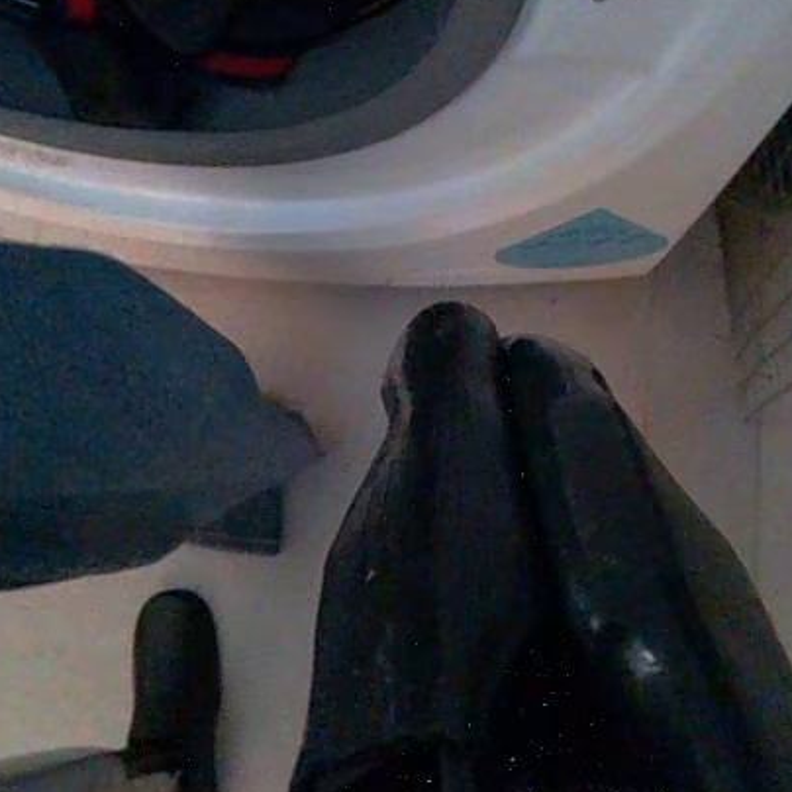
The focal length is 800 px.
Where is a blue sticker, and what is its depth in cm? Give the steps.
Position in the image: (598, 238)
Edges: (497, 254), (646, 229)
Span in the image = √((646 - 497)² + (254 - 229)²) = 151 px
True span ≈ 9.3 cm
Distance from the camera = focal length × true span / span in the image = 800 × 9.3 / 151 = 49.3 cm
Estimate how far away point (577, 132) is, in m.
0.338
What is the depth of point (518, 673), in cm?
5.7
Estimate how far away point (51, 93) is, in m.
0.426
